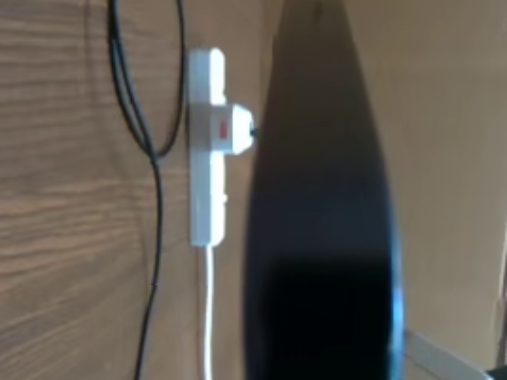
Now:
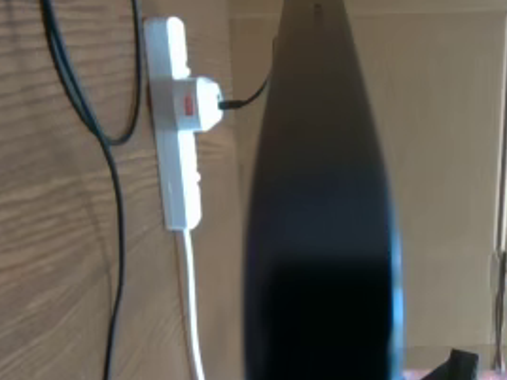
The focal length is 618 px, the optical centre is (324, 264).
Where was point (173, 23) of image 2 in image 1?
[215, 54]
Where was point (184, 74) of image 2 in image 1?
[220, 101]
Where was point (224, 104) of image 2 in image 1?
[255, 132]
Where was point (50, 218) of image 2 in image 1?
[96, 212]
